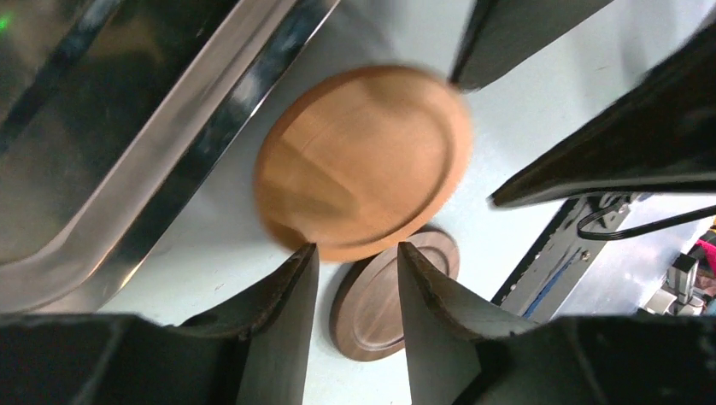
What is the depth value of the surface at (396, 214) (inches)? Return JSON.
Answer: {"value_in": 6.3}
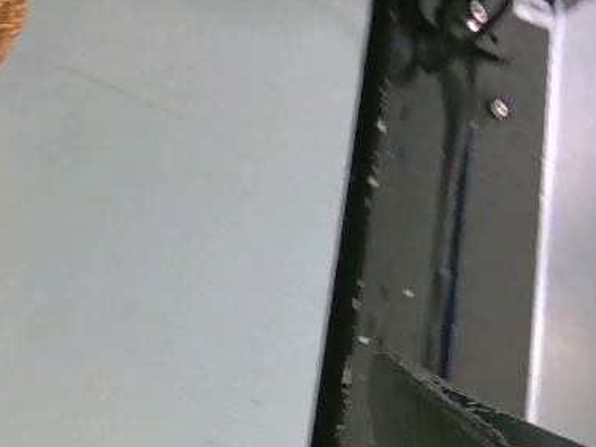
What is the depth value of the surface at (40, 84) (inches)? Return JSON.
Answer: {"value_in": 11.5}
